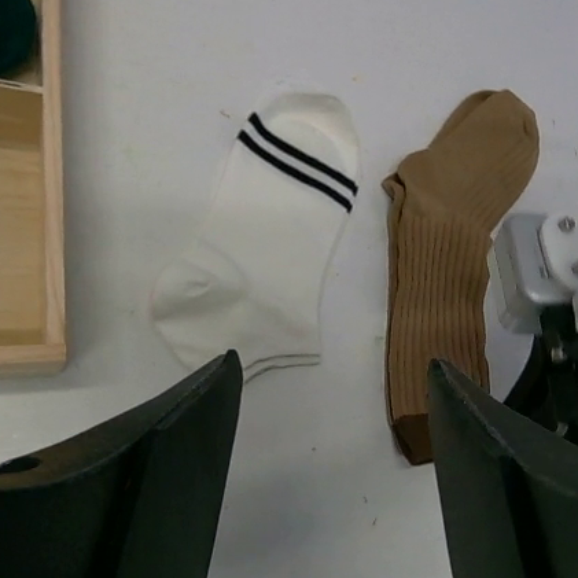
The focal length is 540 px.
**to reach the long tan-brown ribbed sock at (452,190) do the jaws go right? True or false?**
True.

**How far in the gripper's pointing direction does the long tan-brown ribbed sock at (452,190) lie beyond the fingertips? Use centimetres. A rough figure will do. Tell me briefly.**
24 cm along the approach axis.

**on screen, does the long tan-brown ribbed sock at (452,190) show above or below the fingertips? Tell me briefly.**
In the shot, the long tan-brown ribbed sock at (452,190) is above the fingertips.

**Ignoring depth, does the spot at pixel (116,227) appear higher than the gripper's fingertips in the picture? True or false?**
True.

